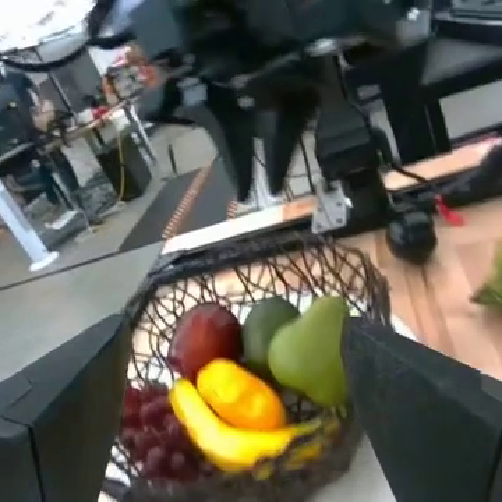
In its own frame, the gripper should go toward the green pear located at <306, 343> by 8 cm right and 13 cm down.
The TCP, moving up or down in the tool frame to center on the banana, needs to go 20 cm down.
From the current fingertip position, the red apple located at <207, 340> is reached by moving 0 cm left, 18 cm down and 30 cm forward.
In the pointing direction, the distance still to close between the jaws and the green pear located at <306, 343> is 22 cm.
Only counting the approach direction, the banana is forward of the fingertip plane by 18 cm.
